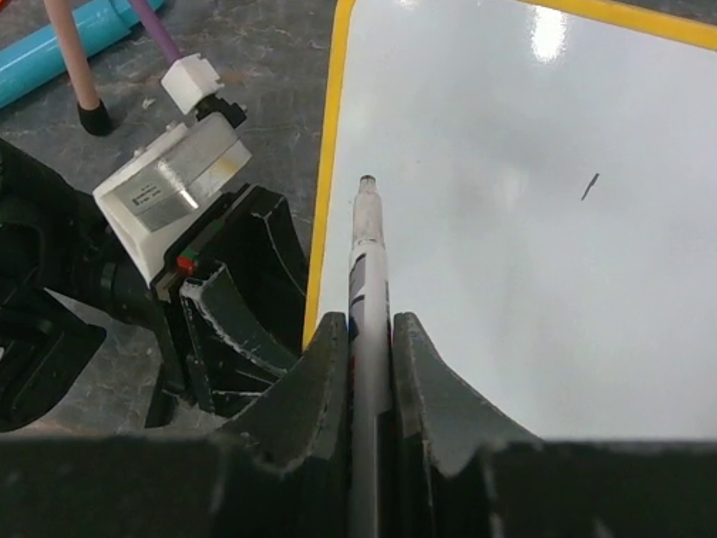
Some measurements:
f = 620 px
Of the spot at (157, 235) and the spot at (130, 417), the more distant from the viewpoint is the spot at (130, 417).
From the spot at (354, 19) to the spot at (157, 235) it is 11.9 cm.
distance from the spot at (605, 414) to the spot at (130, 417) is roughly 29.6 cm
